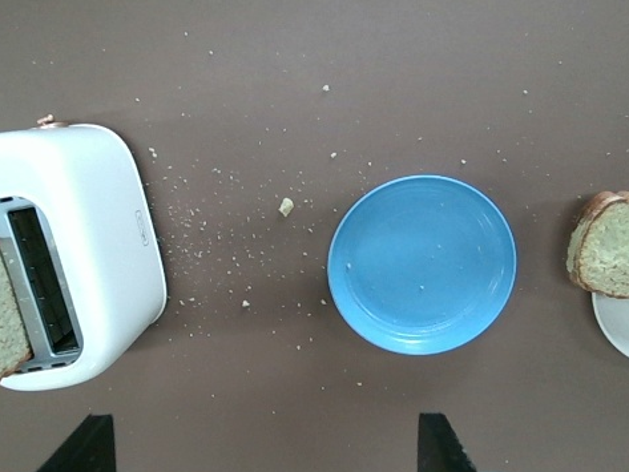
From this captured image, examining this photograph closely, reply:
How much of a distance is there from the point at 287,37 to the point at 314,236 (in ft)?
0.68

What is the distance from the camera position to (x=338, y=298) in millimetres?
555

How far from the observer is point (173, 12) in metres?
0.52

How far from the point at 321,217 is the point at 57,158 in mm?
266

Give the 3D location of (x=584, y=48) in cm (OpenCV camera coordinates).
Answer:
(26.8, -18.6, 51.2)

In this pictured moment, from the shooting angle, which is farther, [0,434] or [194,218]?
[0,434]

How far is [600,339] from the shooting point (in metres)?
0.58

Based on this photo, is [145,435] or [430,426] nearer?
[430,426]

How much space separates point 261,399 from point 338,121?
33.4 centimetres

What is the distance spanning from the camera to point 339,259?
55.3 centimetres

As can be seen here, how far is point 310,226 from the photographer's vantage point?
563mm

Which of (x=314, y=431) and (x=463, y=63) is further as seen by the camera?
(x=314, y=431)

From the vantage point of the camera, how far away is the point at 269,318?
1.930ft

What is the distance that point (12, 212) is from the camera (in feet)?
1.34

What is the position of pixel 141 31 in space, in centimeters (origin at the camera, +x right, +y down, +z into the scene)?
(-17.8, -21.1, 52.1)

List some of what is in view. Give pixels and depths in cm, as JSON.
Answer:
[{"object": "white two-slot toaster", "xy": [89, 224], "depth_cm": 42.2}]

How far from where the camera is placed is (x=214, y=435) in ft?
2.05

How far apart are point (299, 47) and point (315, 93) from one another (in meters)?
0.05
